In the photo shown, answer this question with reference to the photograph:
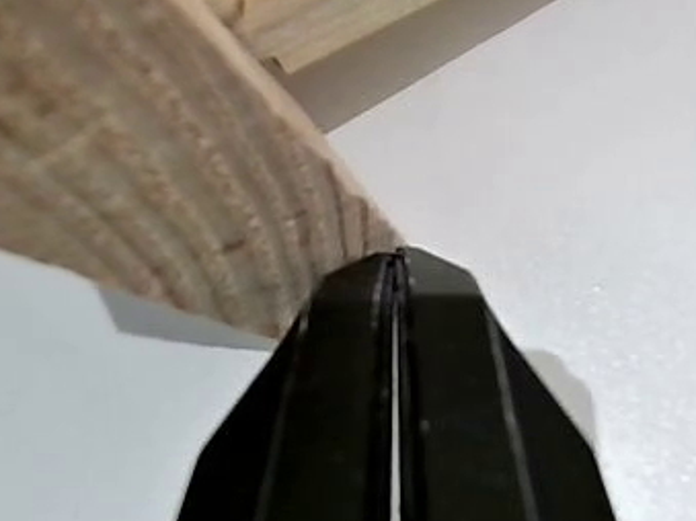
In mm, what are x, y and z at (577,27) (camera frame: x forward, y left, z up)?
(119, -46, 47)

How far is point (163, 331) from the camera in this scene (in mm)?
118

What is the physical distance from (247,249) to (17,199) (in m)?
0.029

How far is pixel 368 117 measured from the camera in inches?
4.88

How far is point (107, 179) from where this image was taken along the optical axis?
0.076 metres

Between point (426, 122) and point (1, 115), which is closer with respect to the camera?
point (1, 115)

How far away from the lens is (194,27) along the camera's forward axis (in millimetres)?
68

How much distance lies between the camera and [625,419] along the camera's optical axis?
0.309 feet

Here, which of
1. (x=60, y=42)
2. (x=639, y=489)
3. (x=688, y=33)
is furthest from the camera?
(x=688, y=33)

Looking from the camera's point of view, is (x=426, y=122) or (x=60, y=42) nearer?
(x=60, y=42)

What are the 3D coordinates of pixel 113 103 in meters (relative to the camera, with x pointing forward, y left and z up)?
(0.070, 0.026, 0.017)

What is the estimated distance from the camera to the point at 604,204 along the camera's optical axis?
0.347 feet

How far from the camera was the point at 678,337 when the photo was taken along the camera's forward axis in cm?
9.6

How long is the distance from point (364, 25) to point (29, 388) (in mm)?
90

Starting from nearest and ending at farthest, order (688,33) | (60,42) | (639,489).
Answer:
(60,42) → (639,489) → (688,33)

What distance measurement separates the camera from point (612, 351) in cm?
9.8

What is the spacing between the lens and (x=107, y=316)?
122 mm

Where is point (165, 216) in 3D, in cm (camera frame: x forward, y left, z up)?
(8.3, 2.4, 0.6)

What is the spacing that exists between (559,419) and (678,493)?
3.8cm

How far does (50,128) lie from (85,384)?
0.063 metres

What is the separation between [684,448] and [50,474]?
104 millimetres

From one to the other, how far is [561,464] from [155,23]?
0.061 metres

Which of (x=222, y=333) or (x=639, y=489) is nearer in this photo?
(x=639, y=489)
